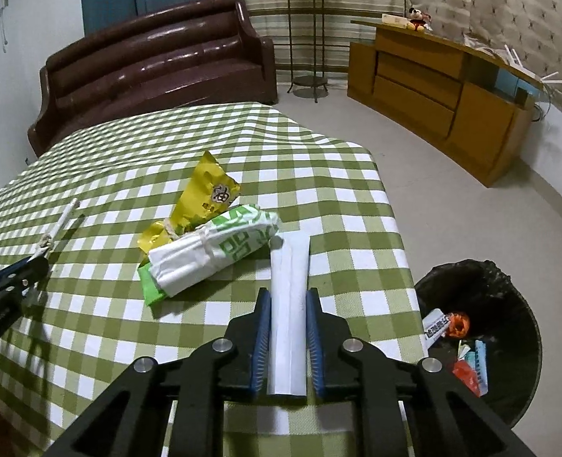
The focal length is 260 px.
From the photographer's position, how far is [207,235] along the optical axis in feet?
0.427

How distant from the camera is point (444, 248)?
811mm

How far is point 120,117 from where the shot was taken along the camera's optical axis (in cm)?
127.7

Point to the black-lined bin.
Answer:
[510,297]

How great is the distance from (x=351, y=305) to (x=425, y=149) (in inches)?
57.52

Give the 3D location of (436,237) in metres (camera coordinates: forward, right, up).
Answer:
(0.847, 0.583, -0.031)

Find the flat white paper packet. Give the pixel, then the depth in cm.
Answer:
(288, 293), 12.2 cm

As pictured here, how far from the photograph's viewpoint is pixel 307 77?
5.925ft

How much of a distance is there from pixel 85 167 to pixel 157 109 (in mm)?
1384

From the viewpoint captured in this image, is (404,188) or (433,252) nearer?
(433,252)

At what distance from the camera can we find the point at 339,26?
150.7 centimetres

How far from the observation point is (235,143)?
0.259 meters

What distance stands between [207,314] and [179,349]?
0.081ft

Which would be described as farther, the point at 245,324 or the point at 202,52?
the point at 202,52

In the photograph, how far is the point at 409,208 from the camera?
95.6 centimetres

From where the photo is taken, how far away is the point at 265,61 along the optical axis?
1.485m

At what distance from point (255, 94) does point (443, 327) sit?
1787 mm

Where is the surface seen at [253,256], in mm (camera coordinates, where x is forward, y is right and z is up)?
(151, -16, -16)

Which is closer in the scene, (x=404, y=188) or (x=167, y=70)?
(x=404, y=188)
